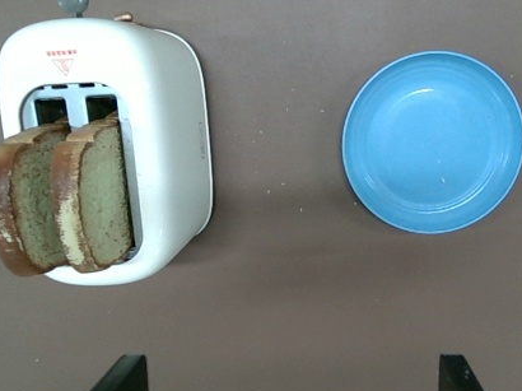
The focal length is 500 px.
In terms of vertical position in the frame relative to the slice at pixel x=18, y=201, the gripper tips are further down.
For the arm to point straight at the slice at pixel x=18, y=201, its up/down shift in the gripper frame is 3.1 centimeters up.
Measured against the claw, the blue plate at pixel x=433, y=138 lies right.
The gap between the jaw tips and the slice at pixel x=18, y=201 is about 26.9 centimeters.
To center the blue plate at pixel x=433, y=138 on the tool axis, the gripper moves 12.9 centimeters to the right and 7.3 centimeters up.
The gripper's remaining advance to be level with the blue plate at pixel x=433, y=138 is 39.3 centimeters.
